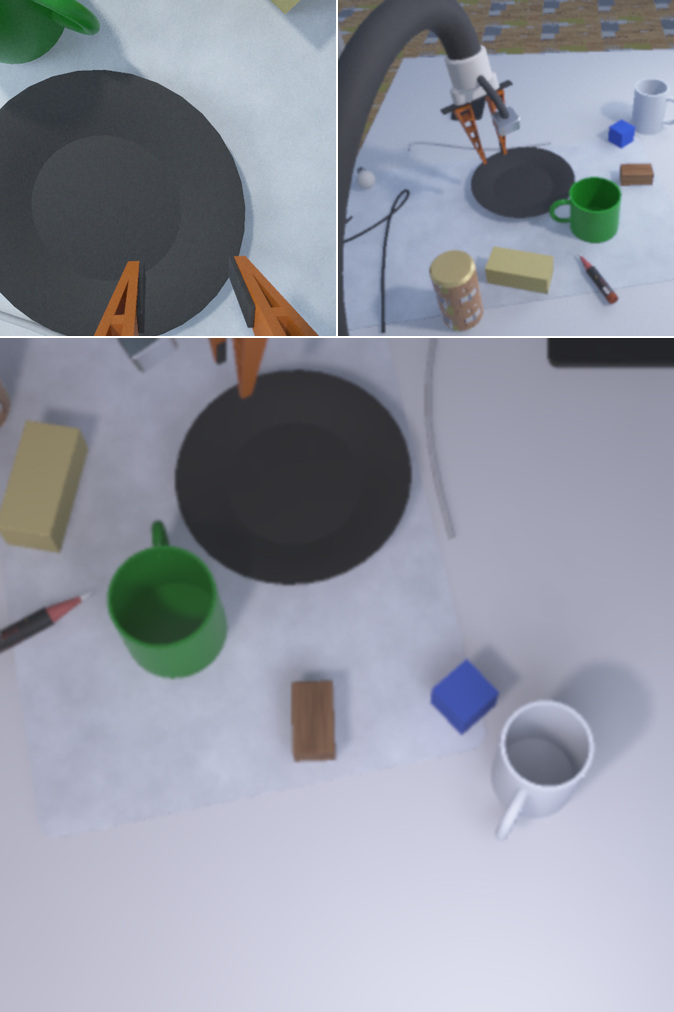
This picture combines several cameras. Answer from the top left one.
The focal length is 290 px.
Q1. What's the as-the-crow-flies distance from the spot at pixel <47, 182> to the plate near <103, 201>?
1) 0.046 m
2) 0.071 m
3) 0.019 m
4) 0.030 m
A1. 1

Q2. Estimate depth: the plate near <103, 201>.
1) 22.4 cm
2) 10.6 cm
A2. 1

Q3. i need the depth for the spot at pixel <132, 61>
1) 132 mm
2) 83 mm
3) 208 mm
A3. 3

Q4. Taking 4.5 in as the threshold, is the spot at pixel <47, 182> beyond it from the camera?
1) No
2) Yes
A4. 2

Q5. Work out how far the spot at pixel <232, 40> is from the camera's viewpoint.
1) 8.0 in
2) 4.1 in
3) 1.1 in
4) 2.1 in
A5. 1

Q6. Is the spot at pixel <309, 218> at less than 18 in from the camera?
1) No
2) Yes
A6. 2

